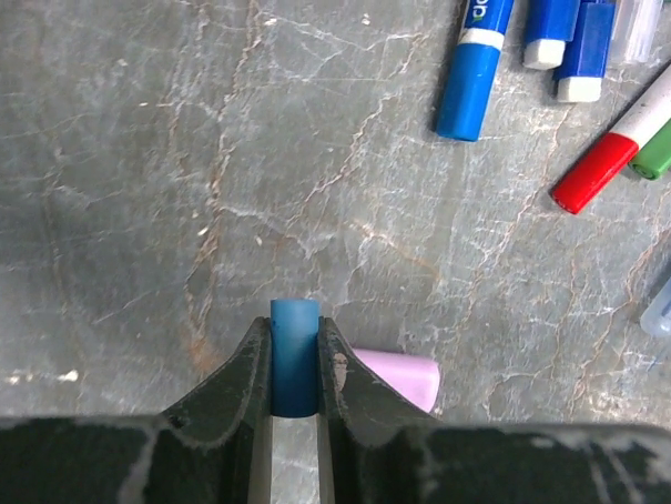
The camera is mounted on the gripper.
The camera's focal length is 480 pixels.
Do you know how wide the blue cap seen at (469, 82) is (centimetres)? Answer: The width of the blue cap seen at (469, 82) is 1.5 centimetres.
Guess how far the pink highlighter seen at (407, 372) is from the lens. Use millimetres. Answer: Relative to the camera, the pink highlighter seen at (407, 372) sits at a depth of 184 millimetres.
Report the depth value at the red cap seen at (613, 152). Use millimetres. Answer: Relative to the camera, the red cap seen at (613, 152) sits at a depth of 171 millimetres.
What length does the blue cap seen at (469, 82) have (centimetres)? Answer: The span of the blue cap seen at (469, 82) along its longest direction is 3.1 centimetres.
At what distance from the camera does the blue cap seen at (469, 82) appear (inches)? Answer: Seen from the camera, the blue cap seen at (469, 82) lies at a depth of 6.4 inches.
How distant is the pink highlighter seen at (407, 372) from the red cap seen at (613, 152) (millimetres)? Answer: The distance separating the red cap seen at (613, 152) and the pink highlighter seen at (407, 372) is roughly 109 millimetres.
